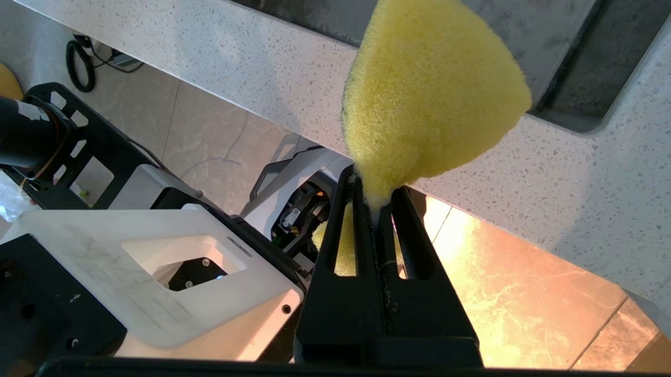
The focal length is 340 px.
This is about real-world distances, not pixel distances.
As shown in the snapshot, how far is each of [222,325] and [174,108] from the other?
4.845 feet

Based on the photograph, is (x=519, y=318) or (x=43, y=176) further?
(x=519, y=318)

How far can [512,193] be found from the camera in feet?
0.979

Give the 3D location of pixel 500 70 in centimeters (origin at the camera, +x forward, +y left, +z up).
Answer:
(9.7, -4.8, 3.4)

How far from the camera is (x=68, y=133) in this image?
469mm

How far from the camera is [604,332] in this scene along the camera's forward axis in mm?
1046

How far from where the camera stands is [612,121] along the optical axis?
0.264 m

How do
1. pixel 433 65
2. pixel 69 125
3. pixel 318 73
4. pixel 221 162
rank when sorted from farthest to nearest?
pixel 221 162 > pixel 69 125 > pixel 318 73 > pixel 433 65

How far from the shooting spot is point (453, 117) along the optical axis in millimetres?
95

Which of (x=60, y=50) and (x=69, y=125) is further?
(x=60, y=50)

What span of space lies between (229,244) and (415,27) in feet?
1.207

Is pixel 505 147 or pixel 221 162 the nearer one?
pixel 505 147

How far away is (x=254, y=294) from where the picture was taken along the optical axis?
0.331m

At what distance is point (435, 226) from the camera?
1191mm

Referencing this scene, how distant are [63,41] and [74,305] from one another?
2031 mm

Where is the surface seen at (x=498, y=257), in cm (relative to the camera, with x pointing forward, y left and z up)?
(112.9, -54.3, -23.1)

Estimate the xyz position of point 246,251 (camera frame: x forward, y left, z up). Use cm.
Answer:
(41.8, 11.2, -7.8)

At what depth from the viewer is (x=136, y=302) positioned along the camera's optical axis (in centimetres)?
21.3

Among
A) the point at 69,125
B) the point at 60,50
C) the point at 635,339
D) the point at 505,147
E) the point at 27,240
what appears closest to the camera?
the point at 27,240

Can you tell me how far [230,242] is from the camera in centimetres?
41.6

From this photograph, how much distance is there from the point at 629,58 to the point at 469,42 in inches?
11.08

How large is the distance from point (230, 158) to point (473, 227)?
1000 mm

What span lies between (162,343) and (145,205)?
0.964ft
